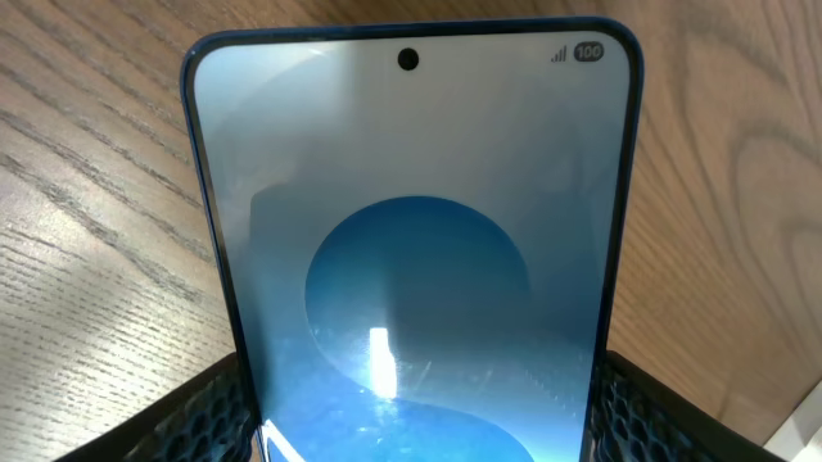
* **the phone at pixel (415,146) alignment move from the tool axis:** 0.1 cm to the right / 5.4 cm up
